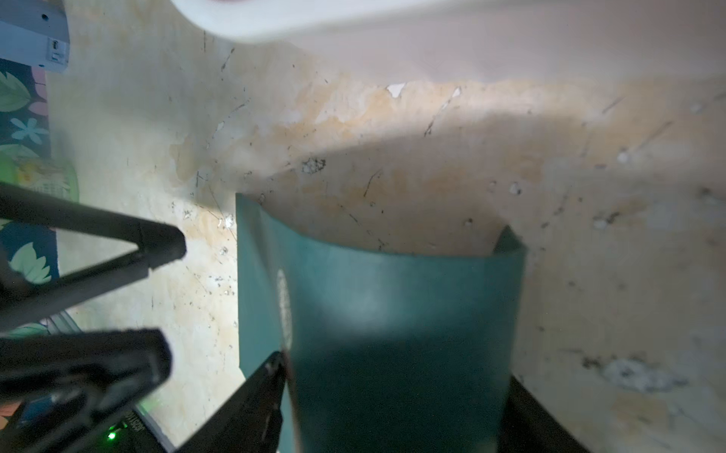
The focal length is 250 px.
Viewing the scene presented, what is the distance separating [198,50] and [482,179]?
16.6 centimetres

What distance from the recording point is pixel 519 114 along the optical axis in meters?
0.078

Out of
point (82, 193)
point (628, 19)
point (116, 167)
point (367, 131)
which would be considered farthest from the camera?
point (82, 193)

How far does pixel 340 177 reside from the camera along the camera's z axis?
0.359 feet

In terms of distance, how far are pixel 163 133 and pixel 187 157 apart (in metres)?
0.031

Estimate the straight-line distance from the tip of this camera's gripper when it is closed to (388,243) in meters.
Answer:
0.043

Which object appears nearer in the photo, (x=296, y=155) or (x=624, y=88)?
(x=624, y=88)

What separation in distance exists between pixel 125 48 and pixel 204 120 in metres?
0.104

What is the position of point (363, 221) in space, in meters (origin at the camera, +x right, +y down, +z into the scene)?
(-0.003, 0.000, 0.106)

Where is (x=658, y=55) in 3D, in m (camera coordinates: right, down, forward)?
(0.072, -0.039, 0.064)

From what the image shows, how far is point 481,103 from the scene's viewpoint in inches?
3.23

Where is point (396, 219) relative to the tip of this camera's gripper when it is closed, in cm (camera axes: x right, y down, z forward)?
(1.0, -5.1, 0.4)

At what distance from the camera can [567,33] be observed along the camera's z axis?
7.1 centimetres

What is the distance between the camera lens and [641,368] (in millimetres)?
71

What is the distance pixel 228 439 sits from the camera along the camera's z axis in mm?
65

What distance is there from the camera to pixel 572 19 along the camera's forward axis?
7.0cm

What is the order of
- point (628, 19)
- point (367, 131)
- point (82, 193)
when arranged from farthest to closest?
point (82, 193), point (367, 131), point (628, 19)

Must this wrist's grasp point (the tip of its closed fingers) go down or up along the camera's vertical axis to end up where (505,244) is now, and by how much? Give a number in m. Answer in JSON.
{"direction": "up", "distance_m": 0.044}

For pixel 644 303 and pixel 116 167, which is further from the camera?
pixel 116 167

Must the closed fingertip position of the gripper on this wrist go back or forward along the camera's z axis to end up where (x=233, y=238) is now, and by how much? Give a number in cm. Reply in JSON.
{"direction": "forward", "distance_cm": 5.2}

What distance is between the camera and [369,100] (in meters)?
0.099

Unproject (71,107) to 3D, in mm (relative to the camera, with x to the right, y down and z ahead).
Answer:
(-279, -99, 236)

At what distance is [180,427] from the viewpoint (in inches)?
8.02

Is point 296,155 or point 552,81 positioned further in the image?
point 296,155

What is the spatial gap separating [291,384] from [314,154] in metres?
0.084

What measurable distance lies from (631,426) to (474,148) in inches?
3.51

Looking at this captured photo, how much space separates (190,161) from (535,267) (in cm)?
18.9
